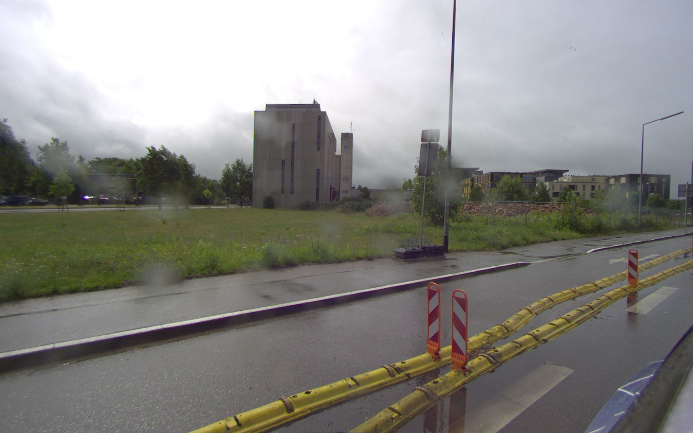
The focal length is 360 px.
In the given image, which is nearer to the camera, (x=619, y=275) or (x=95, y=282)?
(x=95, y=282)

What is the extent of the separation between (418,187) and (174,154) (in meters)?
50.6

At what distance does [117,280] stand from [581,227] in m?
23.5

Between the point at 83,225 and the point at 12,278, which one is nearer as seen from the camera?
the point at 12,278

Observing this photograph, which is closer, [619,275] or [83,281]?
[83,281]

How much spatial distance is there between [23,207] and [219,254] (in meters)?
55.8

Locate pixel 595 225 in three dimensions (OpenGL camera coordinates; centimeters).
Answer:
(1624, -79, -2295)

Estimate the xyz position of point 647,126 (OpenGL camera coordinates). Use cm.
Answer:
(2413, 649, -2830)

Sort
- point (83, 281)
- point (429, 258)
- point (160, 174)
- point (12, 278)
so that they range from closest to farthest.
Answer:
point (12, 278) < point (83, 281) < point (429, 258) < point (160, 174)

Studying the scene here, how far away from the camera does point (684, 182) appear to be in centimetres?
4265

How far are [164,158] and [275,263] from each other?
58.8 metres

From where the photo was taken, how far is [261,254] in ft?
26.5

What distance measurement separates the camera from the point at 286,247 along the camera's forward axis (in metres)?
9.68

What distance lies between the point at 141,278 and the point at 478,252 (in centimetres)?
968

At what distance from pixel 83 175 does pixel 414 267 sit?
86.8 meters

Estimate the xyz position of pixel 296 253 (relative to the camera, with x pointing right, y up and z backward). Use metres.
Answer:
(-1.11, -0.96, -8.76)

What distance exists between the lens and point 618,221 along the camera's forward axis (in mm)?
26018

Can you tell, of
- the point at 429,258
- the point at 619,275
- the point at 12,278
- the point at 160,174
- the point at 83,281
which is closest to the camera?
the point at 12,278

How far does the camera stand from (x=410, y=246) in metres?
9.98

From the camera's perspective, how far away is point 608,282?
24.3 ft

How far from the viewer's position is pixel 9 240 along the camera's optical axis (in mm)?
11039

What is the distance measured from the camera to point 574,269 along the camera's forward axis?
930 cm

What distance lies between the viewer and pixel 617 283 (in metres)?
7.33
